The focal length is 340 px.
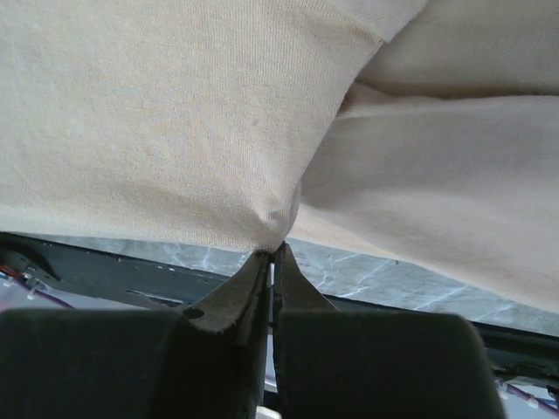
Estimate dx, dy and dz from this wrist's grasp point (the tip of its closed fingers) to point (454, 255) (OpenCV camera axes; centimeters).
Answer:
(9.6, 0.7, 3.4)

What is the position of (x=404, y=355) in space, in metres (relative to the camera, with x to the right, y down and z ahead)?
(0.011, 0.013, 0.031)

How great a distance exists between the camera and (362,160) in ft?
0.476

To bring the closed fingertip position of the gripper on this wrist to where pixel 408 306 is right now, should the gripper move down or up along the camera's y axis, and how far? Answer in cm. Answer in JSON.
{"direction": "down", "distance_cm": 5.4}

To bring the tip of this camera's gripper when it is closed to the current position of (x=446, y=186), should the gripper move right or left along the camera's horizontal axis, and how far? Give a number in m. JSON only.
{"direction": "right", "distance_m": 0.074}

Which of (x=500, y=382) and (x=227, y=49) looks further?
(x=500, y=382)

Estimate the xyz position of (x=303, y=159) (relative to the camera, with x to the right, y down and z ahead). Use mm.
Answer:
(6, -17, 118)

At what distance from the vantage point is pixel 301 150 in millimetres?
116

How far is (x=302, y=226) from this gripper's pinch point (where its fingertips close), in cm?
4.5

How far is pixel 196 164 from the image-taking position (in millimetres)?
127

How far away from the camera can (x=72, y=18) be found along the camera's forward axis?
105mm

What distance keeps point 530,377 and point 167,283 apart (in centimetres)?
32.8

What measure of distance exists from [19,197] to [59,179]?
26 millimetres

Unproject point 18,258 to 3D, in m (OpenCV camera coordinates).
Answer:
(-0.271, 0.052, 0.344)

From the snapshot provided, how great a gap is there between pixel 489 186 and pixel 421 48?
6.9 centimetres

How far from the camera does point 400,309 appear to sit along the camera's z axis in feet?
0.839

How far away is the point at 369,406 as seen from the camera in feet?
0.093

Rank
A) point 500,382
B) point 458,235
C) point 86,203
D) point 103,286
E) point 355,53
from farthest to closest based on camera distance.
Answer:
point 103,286, point 500,382, point 458,235, point 86,203, point 355,53

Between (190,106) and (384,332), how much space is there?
10.4cm

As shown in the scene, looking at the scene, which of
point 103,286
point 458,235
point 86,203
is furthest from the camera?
point 103,286

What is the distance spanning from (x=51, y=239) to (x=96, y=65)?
0.849 ft

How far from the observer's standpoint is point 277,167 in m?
0.120

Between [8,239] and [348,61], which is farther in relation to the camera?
[8,239]

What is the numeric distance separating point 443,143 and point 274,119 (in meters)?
0.066

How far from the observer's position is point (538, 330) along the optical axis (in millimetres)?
233

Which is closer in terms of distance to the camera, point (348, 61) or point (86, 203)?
point (348, 61)

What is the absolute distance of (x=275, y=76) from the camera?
0.333ft
